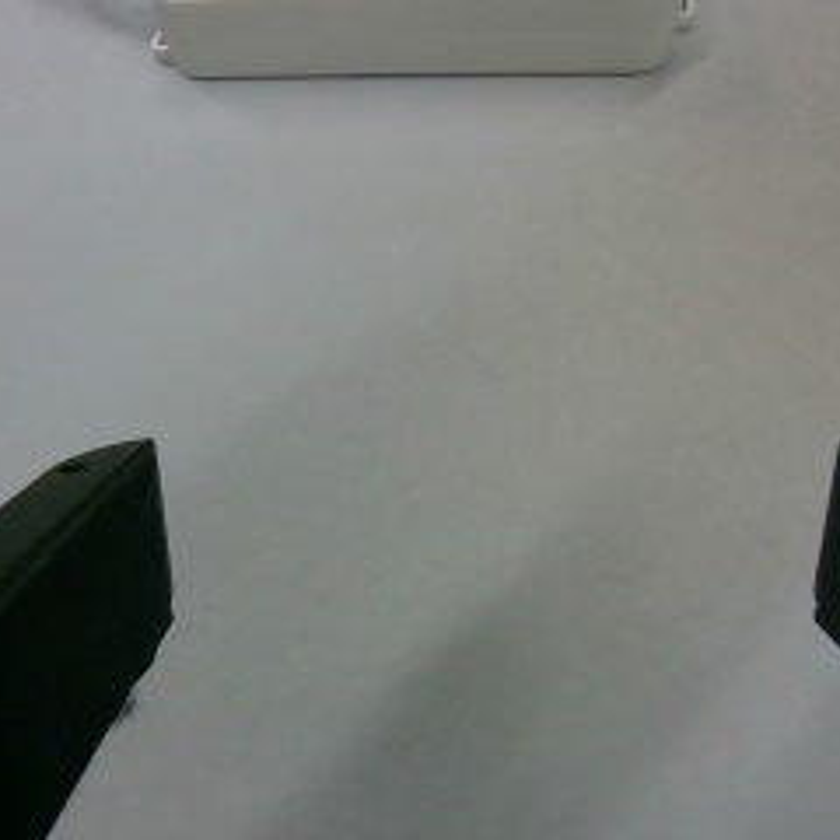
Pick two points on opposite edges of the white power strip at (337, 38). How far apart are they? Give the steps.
True span ≈ 16.7 cm
Edge pixels: (155, 38), (673, 38)
Span in pixels = 673 - 155 = 518 px
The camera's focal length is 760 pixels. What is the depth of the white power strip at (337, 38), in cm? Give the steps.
Distance = focal length × true span / span in pixels = 760 × 16.7 / 518 = 24.5 cm
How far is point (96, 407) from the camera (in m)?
0.194
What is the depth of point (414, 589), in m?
0.163
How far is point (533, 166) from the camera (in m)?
0.229
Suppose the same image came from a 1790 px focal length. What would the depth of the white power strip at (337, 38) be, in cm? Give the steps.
Distance = focal length × true span / span in pixels = 1790 × 16.7 / 518 = 57.7 cm
